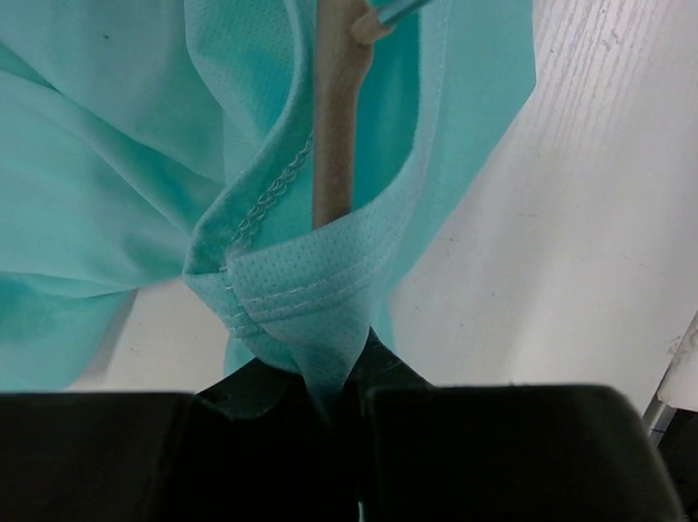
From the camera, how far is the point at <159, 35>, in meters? Roughly 0.203 meters.
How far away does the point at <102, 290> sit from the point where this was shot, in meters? That's 0.255 meters.
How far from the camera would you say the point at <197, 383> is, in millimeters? I'd estimate 284 millimeters.
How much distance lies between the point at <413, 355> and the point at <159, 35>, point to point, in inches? approx 8.5 inches
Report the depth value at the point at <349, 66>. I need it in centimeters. I'd estimate 8.4 centimeters.
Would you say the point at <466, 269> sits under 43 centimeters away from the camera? yes
